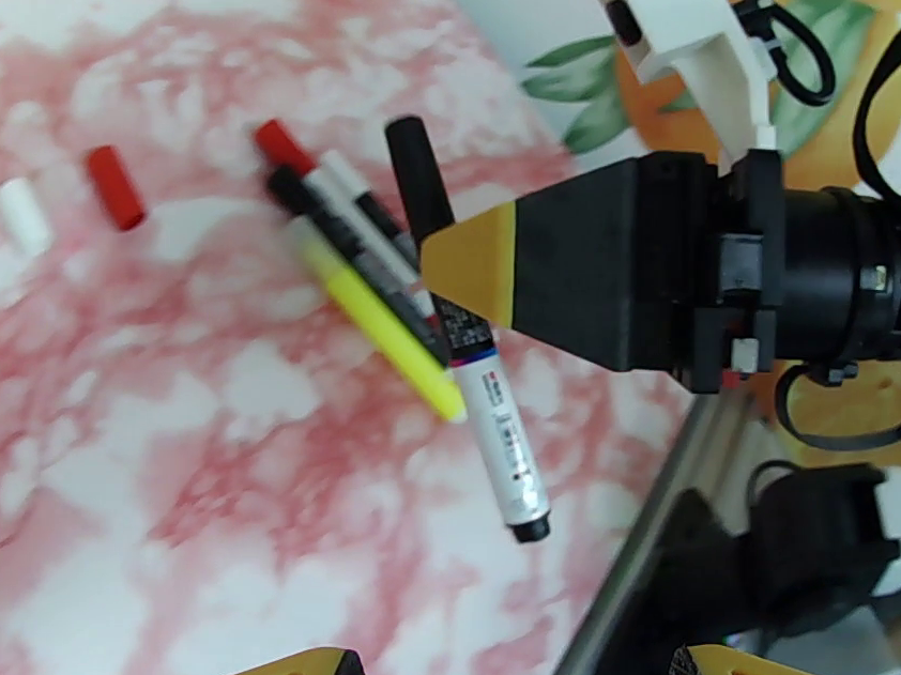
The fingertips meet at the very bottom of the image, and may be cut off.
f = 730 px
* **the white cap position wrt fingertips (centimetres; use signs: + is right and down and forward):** (-18.0, -1.5, +17.1)
